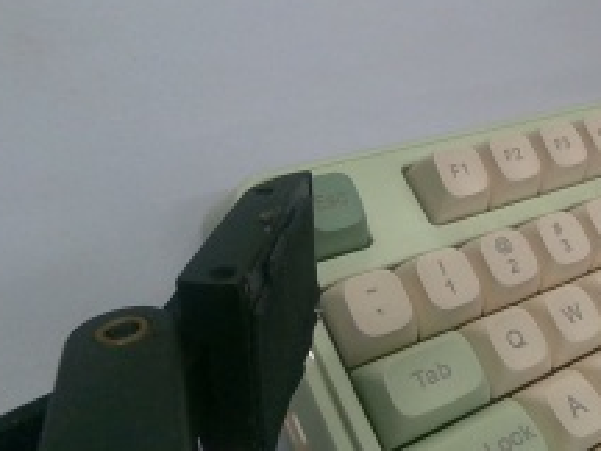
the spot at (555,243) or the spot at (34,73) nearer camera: the spot at (555,243)
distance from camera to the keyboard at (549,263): 5.7 inches
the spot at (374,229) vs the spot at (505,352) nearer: the spot at (505,352)
